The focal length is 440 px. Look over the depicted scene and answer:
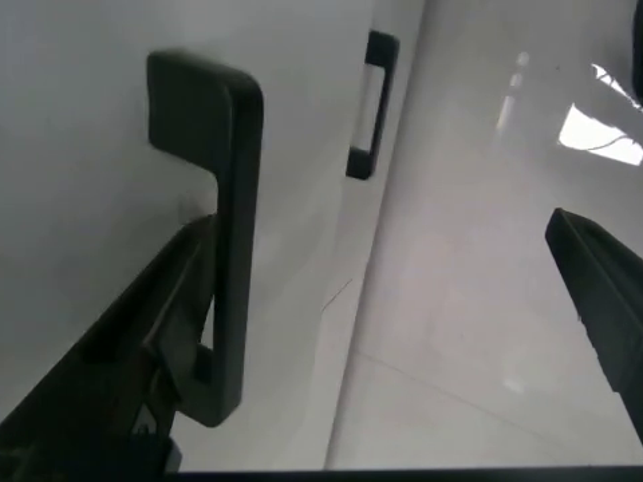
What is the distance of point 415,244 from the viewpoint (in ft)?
1.721

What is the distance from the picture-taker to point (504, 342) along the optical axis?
0.503m

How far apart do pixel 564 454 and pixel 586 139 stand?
0.386m

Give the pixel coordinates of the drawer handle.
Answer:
[227,241]

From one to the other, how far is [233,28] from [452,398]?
53.6 cm

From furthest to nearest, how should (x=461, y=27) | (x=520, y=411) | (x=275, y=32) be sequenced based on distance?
1. (x=520, y=411)
2. (x=461, y=27)
3. (x=275, y=32)

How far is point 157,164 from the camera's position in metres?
0.143

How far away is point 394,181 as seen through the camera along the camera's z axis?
20.13 inches

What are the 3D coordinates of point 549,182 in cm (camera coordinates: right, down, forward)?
(23.3, -6.0, 42.8)

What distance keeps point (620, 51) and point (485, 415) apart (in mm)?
441

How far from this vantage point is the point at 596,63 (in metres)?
0.378

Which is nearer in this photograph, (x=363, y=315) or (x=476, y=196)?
(x=476, y=196)

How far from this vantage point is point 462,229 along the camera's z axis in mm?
490

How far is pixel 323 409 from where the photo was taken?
45.9 cm

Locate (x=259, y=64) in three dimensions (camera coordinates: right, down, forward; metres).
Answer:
(-0.026, -0.072, 0.181)

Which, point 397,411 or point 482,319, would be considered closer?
point 482,319

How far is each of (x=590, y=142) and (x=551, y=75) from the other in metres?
0.075

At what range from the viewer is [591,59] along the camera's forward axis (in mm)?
379
